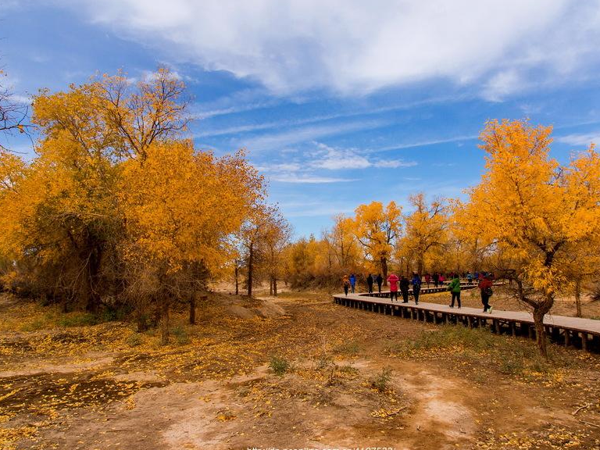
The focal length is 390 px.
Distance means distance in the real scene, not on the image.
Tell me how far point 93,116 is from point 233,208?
8976 mm

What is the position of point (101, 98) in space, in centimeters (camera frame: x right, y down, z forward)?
(-902, -575, 1811)

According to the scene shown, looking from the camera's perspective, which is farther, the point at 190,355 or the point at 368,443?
the point at 190,355

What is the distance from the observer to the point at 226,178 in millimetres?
18488

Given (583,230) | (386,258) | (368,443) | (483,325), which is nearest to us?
(368,443)

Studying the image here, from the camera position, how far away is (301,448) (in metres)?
5.86

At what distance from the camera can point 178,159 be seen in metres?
14.2

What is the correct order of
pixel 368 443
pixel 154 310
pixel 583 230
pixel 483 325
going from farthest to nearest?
pixel 154 310 > pixel 483 325 > pixel 583 230 > pixel 368 443

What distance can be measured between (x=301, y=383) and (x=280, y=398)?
957 mm

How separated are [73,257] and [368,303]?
62.7 ft

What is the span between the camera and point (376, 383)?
28.0 feet

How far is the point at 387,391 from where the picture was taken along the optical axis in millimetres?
8298

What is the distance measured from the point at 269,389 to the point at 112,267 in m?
12.6

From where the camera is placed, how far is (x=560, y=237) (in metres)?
9.25

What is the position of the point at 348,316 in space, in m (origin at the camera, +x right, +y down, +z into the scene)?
(3.18, 5.96, 24.89)

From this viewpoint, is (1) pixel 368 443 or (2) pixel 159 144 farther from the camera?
(2) pixel 159 144

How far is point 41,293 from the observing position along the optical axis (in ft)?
90.7

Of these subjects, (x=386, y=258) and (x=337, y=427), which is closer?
(x=337, y=427)

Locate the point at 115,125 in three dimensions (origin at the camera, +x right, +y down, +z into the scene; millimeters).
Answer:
(-8552, -4615, 18374)

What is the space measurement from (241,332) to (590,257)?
13.6m

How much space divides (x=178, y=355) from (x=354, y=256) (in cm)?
4167

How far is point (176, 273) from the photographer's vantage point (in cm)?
1475

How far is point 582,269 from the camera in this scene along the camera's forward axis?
963 centimetres
